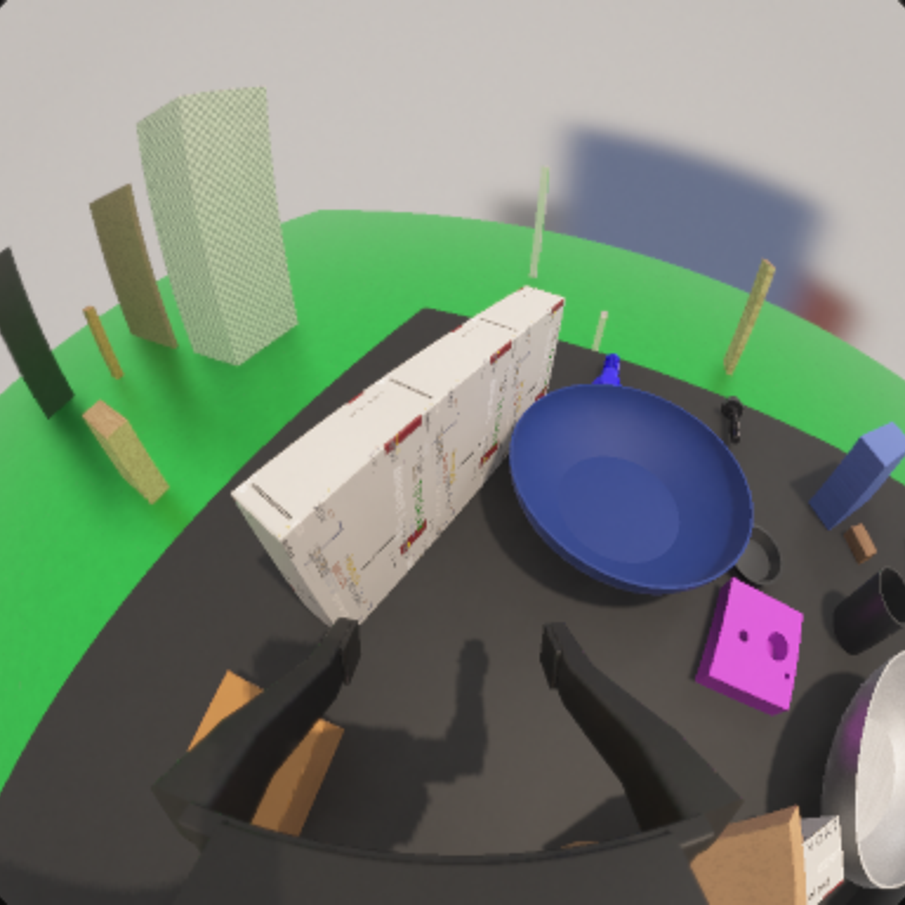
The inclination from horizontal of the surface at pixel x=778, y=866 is 56°.
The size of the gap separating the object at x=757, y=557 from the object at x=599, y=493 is 0.6 inches.
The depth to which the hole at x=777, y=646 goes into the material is 0.5 inches.
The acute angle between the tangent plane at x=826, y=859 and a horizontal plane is 0°.
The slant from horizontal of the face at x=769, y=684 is 1°.
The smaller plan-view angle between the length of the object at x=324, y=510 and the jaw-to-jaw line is 56°.
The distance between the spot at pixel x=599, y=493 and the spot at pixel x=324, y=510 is 7.8 inches.
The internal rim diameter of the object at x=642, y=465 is 6.6 inches.
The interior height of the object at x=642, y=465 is 1.6 inches.
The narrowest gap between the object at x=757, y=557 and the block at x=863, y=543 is 4.6 inches.
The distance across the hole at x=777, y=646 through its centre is 0.8 inches.
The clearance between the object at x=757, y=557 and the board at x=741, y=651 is 0.3 inches.
